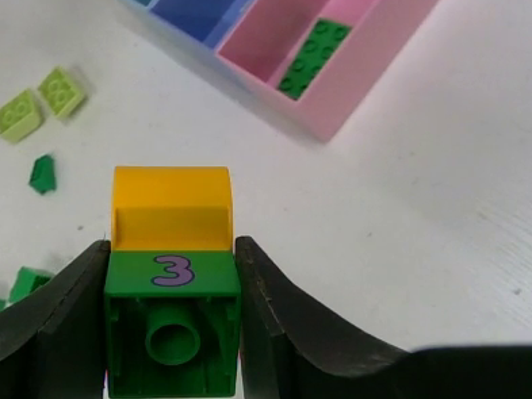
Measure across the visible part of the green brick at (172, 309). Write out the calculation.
Actual size ≈ 3.4 cm
Edges: (172, 252), (172, 396)
Apparent size = 396 - 252 = 144 px
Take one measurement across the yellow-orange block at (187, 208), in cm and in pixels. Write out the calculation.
Actual size ≈ 3.1 cm
Edges: (112, 208), (232, 209)
Apparent size = √((232 - 112)² + (209 - 208)²) = 120 px
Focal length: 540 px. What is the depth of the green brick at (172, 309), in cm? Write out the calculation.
Distance from the camera = focal length × actual size / apparent size = 540 × 3.4 / 144 = 12.8 cm
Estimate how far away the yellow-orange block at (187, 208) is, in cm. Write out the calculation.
Distance from the camera = focal length × actual size / apparent size = 540 × 3.1 / 120 = 13.9 cm
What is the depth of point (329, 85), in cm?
32.5
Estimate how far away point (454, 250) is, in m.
0.320
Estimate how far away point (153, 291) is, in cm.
11.7
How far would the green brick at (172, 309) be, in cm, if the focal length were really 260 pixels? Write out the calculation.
Distance from the camera = focal length × actual size / apparent size = 260 × 3.4 / 144 = 6.1 cm
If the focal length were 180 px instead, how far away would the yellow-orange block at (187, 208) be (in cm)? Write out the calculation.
Distance from the camera = focal length × actual size / apparent size = 180 × 3.1 / 120 = 4.7 cm
